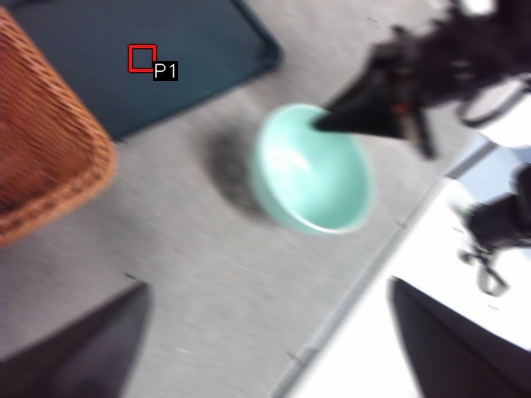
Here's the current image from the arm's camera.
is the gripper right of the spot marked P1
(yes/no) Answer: Yes
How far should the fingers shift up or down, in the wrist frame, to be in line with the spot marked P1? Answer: 7.1 centimeters up
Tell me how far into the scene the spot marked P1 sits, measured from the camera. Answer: ~38.0 centimeters
